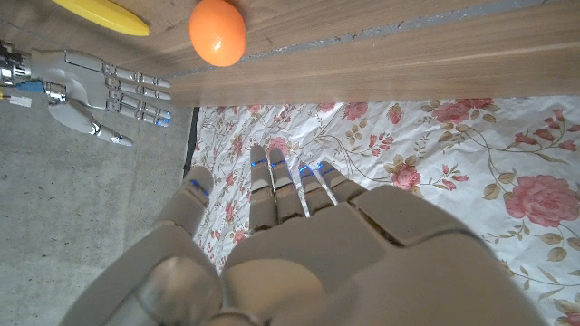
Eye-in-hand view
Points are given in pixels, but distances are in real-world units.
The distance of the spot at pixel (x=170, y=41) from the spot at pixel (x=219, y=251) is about 67.0 centimeters.
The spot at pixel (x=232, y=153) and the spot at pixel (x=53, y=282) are 72.5 centimeters apart.
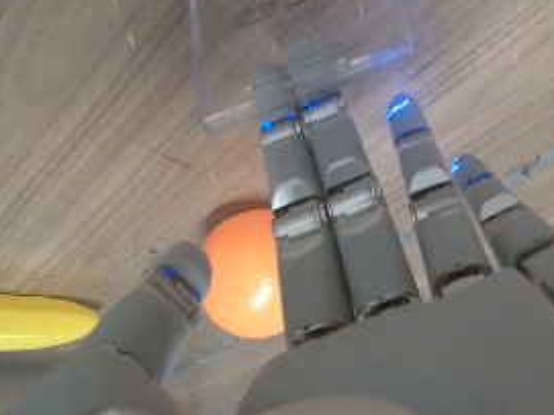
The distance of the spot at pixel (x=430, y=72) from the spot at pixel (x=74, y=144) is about 18.3 centimeters.
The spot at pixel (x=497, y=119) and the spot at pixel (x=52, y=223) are 27.4 centimeters apart.
